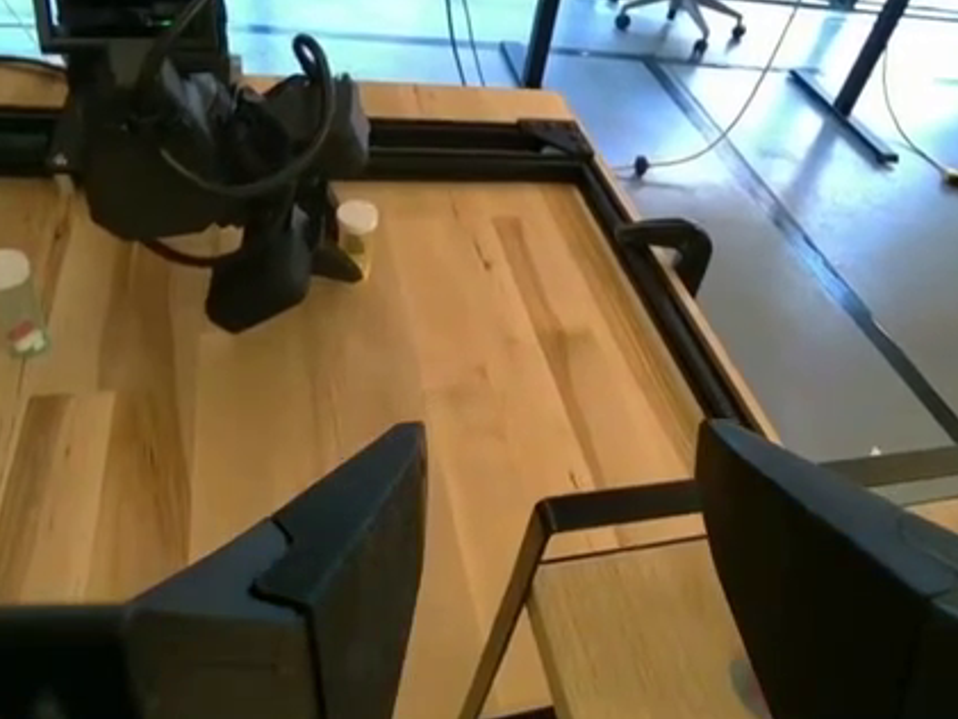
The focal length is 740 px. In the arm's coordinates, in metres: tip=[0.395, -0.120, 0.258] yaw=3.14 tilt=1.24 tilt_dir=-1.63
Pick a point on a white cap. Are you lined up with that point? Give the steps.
White cap: pixel (1, 267)
Going straight down, the gripper lands: below the image
Offset right in the image: about -0.253 m
Offset up in the image: about 0.251 m
Image right, in the arm's axes = (cos(yaw), sin(yaw)) = (cos(3.14), sin(3.14)) = (-1.000, 0.002)
Image up, in the arm's axes = (-sin(yaw), cos(yaw)) = (-0.002, -1.000)
Move = offset right * image right + offset up * image up = -0.253 * (-1.000, 0.002) + 0.251 * (-0.002, -1.000) = (0.252, -0.252) m
New position = tip + move = (0.395, -0.120) + (0.252, -0.252) = (0.647, -0.372) m
Distance to move = sqrt(0.252^2 + (-0.252)^2) = 0.356 m
Lined up (within 0.02 m)? 0.356 >= 0.02, so no
